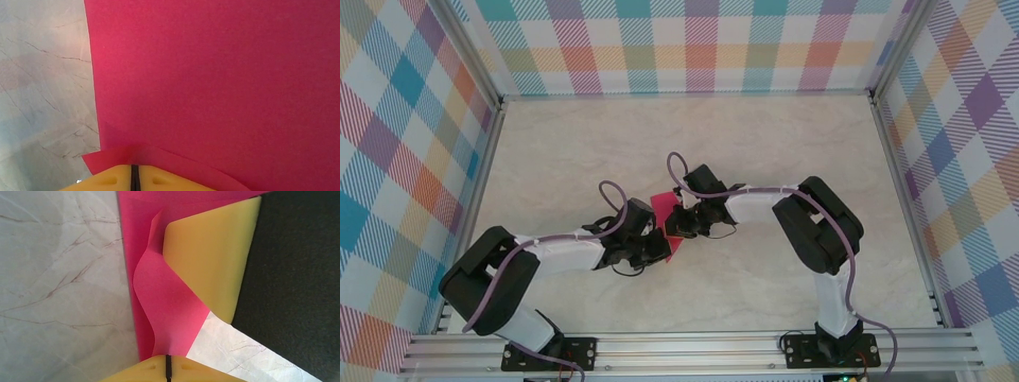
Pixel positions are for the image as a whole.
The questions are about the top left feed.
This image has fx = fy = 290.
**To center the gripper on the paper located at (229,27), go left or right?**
right

